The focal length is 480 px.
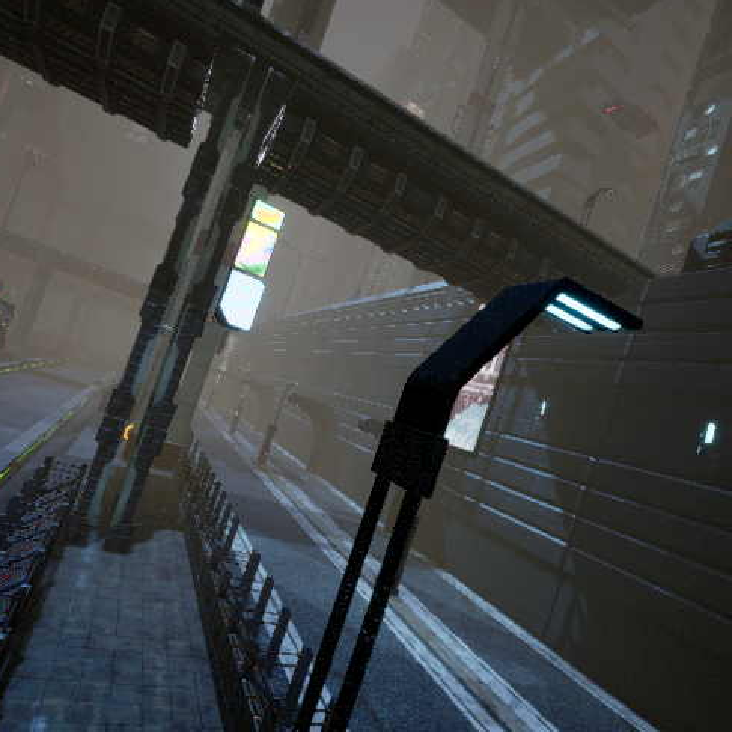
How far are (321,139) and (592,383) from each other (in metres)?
11.4

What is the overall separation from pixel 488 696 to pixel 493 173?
1265 centimetres

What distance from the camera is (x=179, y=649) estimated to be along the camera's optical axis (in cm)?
794

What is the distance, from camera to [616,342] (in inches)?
631

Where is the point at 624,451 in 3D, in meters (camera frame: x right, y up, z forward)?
(7.72, -2.59, 14.66)

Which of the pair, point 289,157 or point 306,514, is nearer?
point 289,157

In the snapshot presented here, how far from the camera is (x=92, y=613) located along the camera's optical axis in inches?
319

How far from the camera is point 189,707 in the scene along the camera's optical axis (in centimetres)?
665

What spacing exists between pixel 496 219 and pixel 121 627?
528 inches

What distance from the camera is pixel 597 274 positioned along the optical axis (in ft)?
52.2

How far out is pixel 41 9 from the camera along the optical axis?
9831mm

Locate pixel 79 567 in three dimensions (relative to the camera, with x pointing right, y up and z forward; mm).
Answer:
(-5989, -4202, 9560)

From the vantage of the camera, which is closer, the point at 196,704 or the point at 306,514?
the point at 196,704

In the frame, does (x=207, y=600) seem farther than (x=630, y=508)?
No

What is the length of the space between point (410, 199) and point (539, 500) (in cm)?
1079

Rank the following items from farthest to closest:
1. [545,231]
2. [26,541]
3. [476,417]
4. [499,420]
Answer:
[476,417]
[499,420]
[545,231]
[26,541]

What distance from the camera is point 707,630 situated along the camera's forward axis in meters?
11.1

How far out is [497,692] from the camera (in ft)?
34.2

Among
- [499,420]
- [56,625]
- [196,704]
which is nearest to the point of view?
[196,704]

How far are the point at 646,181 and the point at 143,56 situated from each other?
154 ft

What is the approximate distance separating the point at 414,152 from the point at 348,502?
19.3 meters

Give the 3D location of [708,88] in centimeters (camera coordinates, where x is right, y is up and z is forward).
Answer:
(2030, 1641, 3065)

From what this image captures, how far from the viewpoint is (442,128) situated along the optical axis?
70114mm
